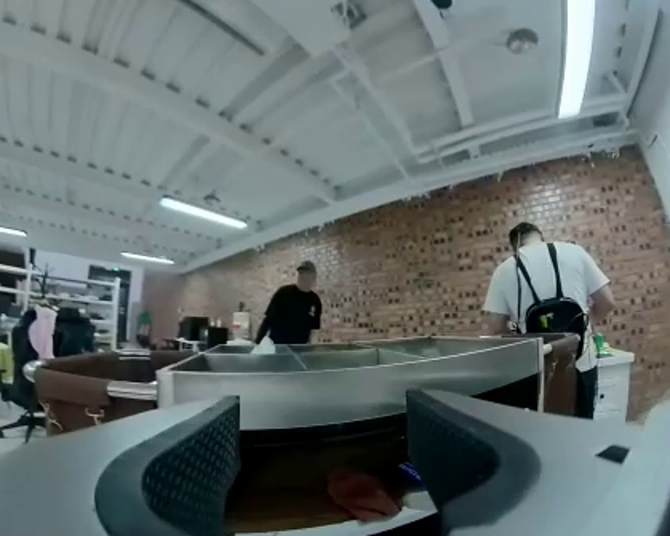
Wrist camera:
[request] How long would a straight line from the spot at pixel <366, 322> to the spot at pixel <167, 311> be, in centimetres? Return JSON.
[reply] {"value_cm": 455.2}
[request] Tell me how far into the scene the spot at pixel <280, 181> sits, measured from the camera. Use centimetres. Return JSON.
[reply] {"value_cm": 305.2}
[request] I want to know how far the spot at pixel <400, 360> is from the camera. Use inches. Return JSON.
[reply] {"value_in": 20.0}
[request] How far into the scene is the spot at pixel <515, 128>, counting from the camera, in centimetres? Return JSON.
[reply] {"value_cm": 166.5}
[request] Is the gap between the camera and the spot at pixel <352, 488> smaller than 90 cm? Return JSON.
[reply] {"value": true}
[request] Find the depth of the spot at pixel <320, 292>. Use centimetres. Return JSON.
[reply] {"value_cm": 320.2}
